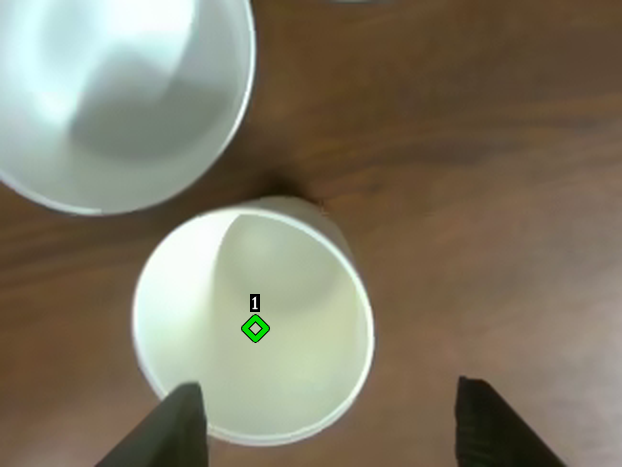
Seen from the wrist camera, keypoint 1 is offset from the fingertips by one inch left.
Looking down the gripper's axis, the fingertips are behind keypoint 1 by six inches.
